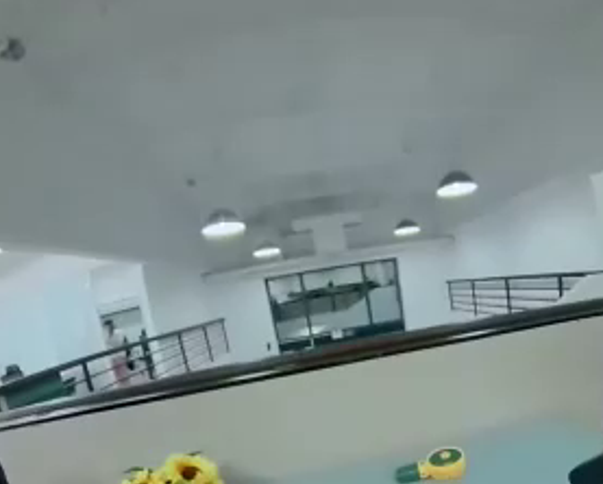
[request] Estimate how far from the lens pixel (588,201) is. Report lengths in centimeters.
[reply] 337.8 cm
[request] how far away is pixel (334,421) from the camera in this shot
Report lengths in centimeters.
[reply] 64.9 cm
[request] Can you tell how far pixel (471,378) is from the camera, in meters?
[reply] 0.642 m
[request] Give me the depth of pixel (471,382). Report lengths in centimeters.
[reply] 64.1 cm
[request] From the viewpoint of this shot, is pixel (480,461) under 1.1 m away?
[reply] Yes
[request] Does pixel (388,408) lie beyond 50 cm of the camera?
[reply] Yes
